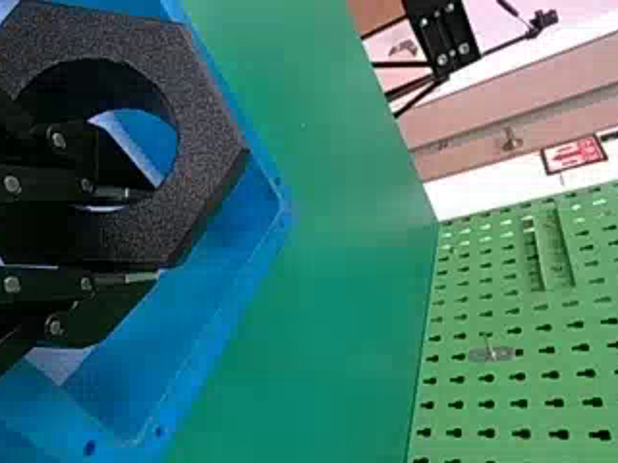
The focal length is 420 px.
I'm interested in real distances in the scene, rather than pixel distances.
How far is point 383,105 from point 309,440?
29.04 inches

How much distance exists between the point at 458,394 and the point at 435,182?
1002mm

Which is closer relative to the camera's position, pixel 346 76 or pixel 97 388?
pixel 97 388

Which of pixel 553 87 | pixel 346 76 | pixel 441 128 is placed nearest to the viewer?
pixel 346 76

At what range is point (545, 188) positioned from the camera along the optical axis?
1.214 metres

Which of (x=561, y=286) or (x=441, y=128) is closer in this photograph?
(x=561, y=286)

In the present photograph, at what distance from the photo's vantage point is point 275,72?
577 millimetres

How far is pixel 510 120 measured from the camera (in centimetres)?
168.9

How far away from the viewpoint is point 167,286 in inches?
12.15

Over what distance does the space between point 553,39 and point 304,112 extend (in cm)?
178.5

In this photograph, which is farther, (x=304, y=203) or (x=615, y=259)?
(x=615, y=259)

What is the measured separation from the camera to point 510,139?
149.9 cm

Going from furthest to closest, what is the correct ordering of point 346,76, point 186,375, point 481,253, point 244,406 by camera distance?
point 481,253, point 346,76, point 244,406, point 186,375

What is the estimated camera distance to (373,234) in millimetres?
736

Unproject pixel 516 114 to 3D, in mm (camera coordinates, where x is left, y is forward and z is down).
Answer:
(-850, 1670, -478)

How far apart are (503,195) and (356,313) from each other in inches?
34.90

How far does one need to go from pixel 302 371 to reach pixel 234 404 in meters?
0.109

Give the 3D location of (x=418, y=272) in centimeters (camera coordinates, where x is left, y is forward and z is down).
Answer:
(-23.6, 89.1, 9.0)

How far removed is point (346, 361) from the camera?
0.559m

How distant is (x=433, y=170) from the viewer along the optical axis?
1712 mm

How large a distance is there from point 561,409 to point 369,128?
23.16 inches

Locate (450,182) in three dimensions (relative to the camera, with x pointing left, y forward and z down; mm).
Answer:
(-516, 1495, -178)

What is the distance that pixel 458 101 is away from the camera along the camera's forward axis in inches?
72.73
